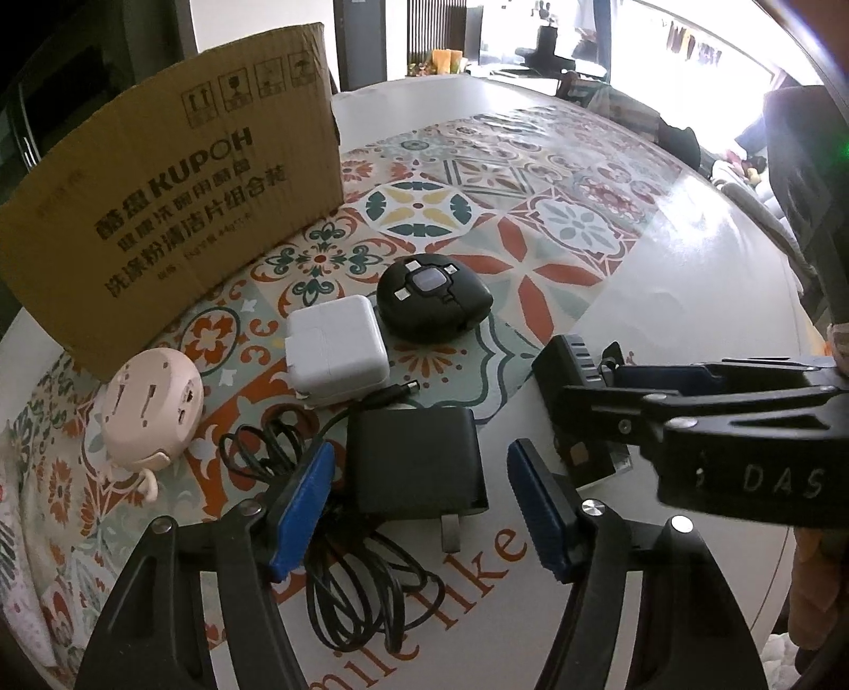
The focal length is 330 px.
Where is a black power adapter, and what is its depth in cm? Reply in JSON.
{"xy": [416, 462], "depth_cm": 11.3}
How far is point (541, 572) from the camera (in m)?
0.114
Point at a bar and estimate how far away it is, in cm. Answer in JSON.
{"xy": [562, 361], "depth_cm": 13.9}
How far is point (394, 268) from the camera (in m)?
0.166
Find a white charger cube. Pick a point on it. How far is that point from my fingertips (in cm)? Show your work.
Where the fingertips would meet: pixel (420, 445), depth: about 13.1 cm
White charger cube: pixel (336, 355), depth: about 13.4 cm
Forward = object depth - fingertip depth = 13.4 - 13.1 = 0.3 cm
Right of the fingertips: about -3.5 cm
Down from the fingertips: about -3.7 cm
Straight-line distance = sqrt(forward^2 + right^2 + down^2) = sqrt(0.3^2 + (-3.5)^2 + (-3.7)^2) = 5.1 cm
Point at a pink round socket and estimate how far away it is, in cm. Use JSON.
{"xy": [151, 408], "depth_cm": 11.2}
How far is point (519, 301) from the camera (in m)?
0.188
